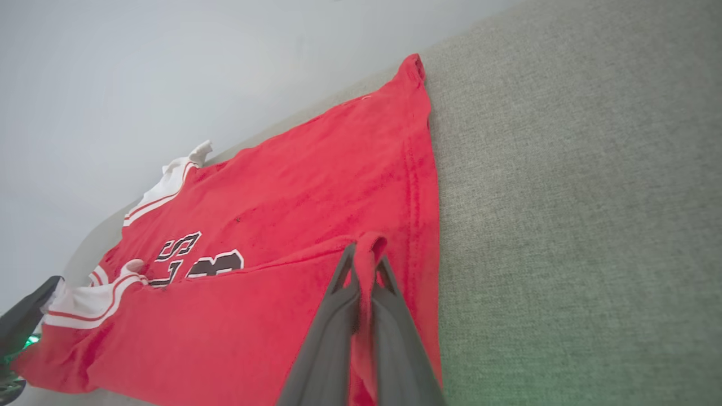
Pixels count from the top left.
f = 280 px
In terms of distance to the camera, which is greater: the spot at (135, 167) or the spot at (539, 126)? Reply in plain English.
=> The farther one is the spot at (135, 167).
Depth-wise, the spot at (457, 370) or the spot at (214, 43): which comes first? Reply in plain English.
=> I'd say the spot at (457, 370).
What's the spatial distance between the spot at (135, 167) and the spot at (192, 30)? [centimeters] Reply in plain English.
=> About 42.0 centimeters apart.
How far is the spot at (457, 370) away from the spot at (539, 126)? [centimeters] Reply in plain English.
=> About 13.8 centimeters apart.
I'd like to know the distance between the spot at (280, 78) and the spot at (214, 43). [centimeters] Reply in plain English.
=> Around 10.6 centimeters.
What is the depth value of the spot at (583, 340)? [centimeters] Reply in plain English.
=> It's 10.5 centimeters away.
Depth of the spot at (280, 78) from the viewer? [centimeters] Reply in plain English.
=> 46.2 centimeters, roughly.
